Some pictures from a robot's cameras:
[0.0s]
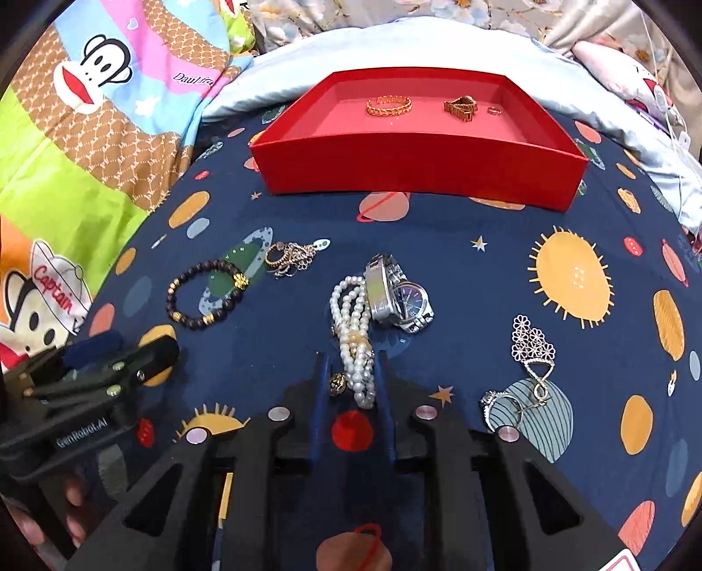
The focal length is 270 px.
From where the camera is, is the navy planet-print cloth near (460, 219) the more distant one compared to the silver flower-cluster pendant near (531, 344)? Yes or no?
Yes.

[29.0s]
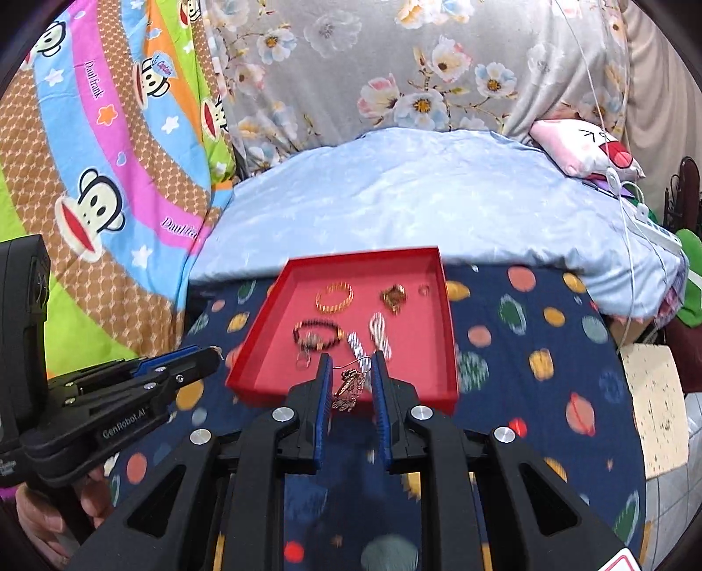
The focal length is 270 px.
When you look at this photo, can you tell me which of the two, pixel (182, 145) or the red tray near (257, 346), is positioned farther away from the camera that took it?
Pixel (182, 145).

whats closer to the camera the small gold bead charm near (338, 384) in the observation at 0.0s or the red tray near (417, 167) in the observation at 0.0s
The small gold bead charm.

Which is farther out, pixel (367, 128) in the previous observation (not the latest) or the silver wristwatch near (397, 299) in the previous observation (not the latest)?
Pixel (367, 128) in the previous observation (not the latest).

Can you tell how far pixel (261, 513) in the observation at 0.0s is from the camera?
1.5 inches.

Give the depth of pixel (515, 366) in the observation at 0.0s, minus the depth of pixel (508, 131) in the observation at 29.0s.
-27.4 inches.

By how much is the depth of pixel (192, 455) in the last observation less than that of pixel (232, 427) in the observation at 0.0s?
2.5 inches.

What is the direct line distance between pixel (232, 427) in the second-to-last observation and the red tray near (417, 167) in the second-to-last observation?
7.5 inches.

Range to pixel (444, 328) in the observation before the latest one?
5.1 inches.

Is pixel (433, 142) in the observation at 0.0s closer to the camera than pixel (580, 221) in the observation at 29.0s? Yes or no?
Yes.

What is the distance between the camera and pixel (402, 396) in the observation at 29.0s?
3.6 inches.

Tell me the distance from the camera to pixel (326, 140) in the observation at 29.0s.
40.6 inches.

